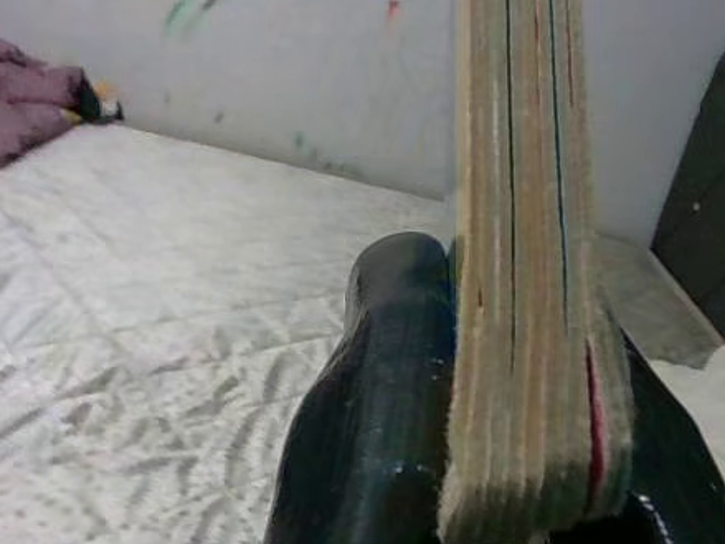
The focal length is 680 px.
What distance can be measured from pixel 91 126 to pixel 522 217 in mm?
1585

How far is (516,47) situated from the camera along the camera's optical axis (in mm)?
71

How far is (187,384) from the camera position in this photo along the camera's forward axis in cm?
76.3

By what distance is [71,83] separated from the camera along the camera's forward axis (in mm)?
1426

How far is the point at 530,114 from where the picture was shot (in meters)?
0.068

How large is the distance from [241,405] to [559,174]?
0.714 metres

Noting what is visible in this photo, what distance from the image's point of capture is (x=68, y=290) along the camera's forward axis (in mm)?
889

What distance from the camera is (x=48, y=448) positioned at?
0.647 m

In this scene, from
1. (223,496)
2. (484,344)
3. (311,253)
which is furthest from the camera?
(311,253)

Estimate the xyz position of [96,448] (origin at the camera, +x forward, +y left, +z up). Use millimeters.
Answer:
(656, 244, -163)

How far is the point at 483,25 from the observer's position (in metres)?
0.072

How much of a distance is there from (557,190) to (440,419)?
2.5cm

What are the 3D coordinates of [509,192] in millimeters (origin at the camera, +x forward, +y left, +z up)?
(65, -15, 8)

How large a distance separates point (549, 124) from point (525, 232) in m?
0.013

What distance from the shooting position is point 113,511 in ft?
1.951

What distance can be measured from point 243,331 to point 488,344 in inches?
32.88

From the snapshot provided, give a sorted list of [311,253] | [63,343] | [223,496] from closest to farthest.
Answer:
[223,496] < [63,343] < [311,253]

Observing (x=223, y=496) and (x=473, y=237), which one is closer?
(x=473, y=237)

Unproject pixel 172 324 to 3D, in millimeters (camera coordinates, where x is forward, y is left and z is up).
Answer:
(861, 233, -64)

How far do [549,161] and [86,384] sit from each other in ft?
2.447

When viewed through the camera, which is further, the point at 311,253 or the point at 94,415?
the point at 311,253

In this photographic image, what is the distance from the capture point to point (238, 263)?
1.039 meters

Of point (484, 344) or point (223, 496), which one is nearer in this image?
point (484, 344)
